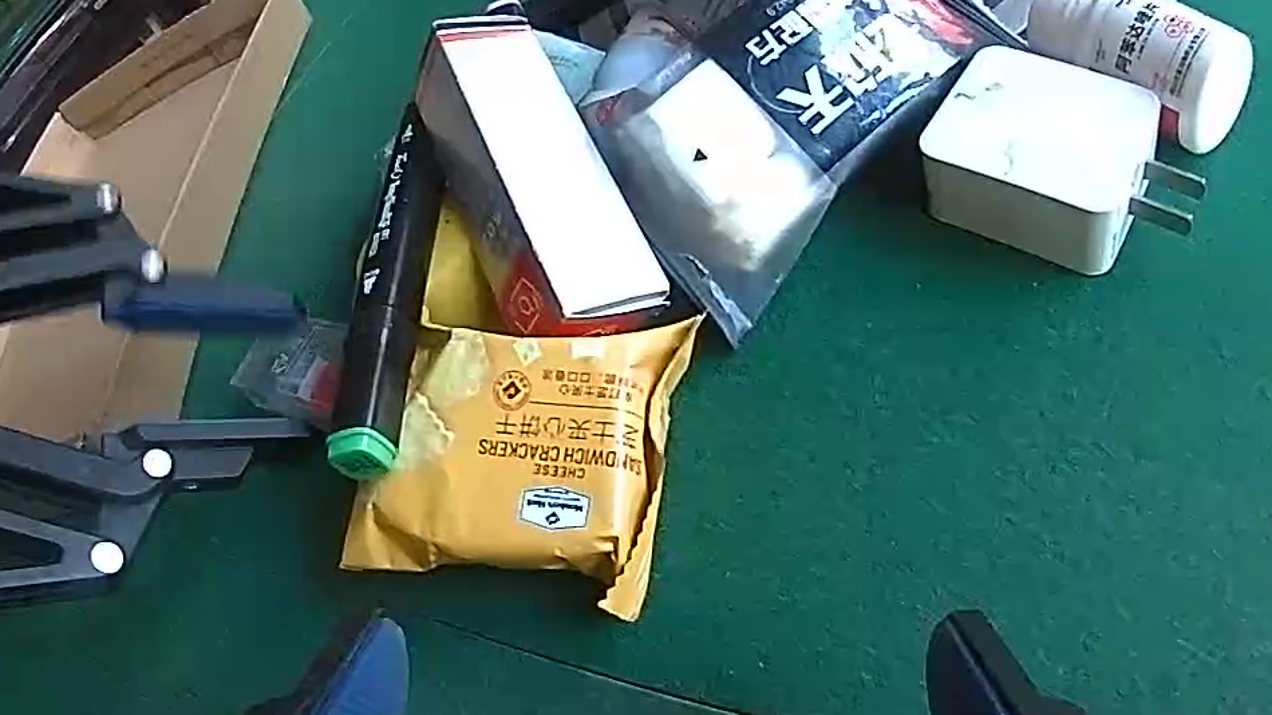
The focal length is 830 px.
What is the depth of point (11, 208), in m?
0.168
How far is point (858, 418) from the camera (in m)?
0.174
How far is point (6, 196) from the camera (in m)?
0.168
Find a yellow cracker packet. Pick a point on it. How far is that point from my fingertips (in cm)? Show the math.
Where the fingertips would meet: pixel (673, 622), depth ≈ 12.9 cm
Yellow cracker packet: pixel (528, 441), depth ≈ 16.9 cm
Forward = object depth − fingertip depth = 16.9 − 12.9 = 4.0 cm
Right of the fingertips ≈ -3.0 cm
Down from the fingertips ≈ -2.7 cm
Straight-line distance = √(forward² + right² + down²) = √(4.0² + (-3.0)² + (-2.7)²) = 5.7 cm
